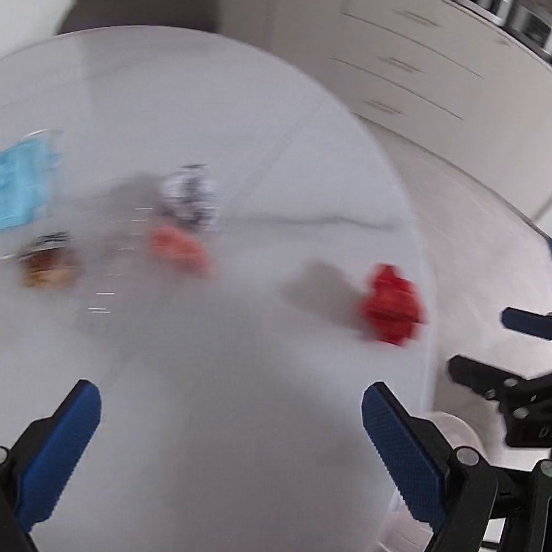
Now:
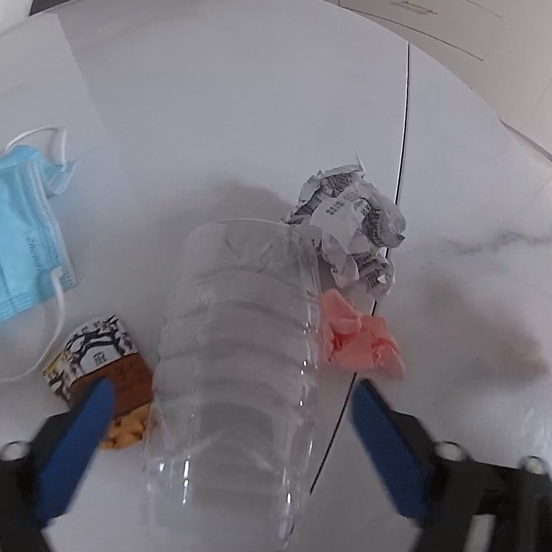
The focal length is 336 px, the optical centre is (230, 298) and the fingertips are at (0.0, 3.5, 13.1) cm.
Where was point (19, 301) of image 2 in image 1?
[13, 220]
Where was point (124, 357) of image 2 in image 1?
[64, 247]
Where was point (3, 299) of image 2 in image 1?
[6, 217]
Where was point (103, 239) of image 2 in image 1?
[73, 195]
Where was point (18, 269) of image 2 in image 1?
[17, 203]
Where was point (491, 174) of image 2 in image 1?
[344, 180]
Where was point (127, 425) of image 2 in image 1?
[49, 276]
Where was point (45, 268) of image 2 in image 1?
[34, 205]
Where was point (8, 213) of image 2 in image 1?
[19, 173]
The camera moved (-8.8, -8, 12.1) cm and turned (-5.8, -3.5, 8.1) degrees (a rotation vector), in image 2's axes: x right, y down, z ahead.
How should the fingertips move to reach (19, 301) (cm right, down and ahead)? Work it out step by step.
In image 1: (13, 220)
Lens distortion: too large to triangulate
Estimated depth ≈ 16.5 cm
Right of the camera ≈ -12.1 cm
Down from the camera ≈ 0.2 cm
Offset = (right, down, depth) − fingertips = (-12.1, 0.2, 16.5) − (0.0, 3.5, 13.1) = (-12.1, -3.3, 3.4) cm
Would closing now pinch that exact spot? no
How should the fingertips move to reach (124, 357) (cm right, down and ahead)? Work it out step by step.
In image 1: (64, 247)
Lens distortion: noticeable, but triangulation still works here
Without the rotation = (64, 247) rotated by (5.8, 3.5, -8.1) degrees = (78, 236)
Shift in y = 236 − 357 = -121 px
Pixels from centre = 236 − 298 = -62 px
Depth = (focal length × move down − pixels from centre × move ahead) ÷ shift = (336 × (-8) − (-62) × 12.1) ÷ (-121) = (-2688 − (-750.2)) ÷ (-121) = -1937.8 ÷ (-121) = 16.0 cm
Right of the camera ≈ -5.3 cm
Down from the camera ≈ 3.0 cm
Offset = (right, down, depth) − fingertips = (-5.3, 3.0, 16.0) − (0.0, 3.5, 13.1) = (-5.3, -0.5, 2.9) cm
Would closing now pinch that exact spot? no
